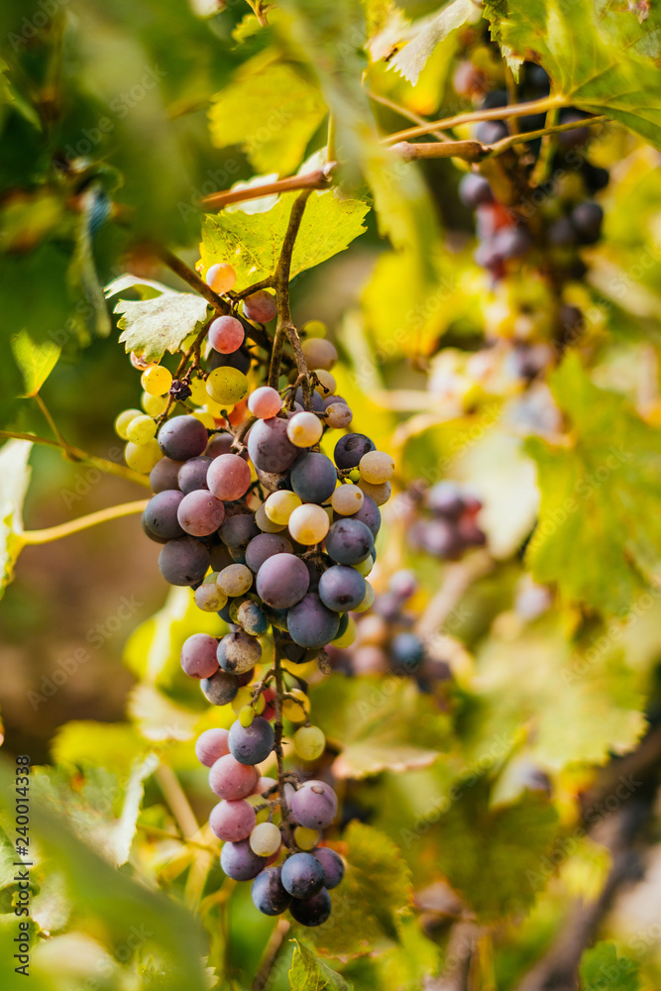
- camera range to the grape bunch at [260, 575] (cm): 24.2
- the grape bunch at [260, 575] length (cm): 20.4
